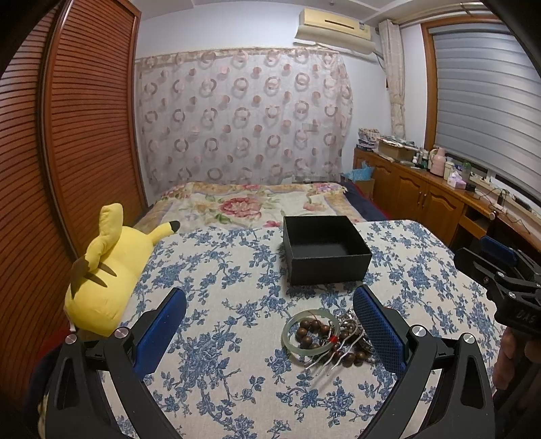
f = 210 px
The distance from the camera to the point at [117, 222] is 51.4 centimetres.
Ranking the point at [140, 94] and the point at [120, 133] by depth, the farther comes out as the point at [140, 94].
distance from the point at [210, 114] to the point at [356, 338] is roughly 217.0 centimetres
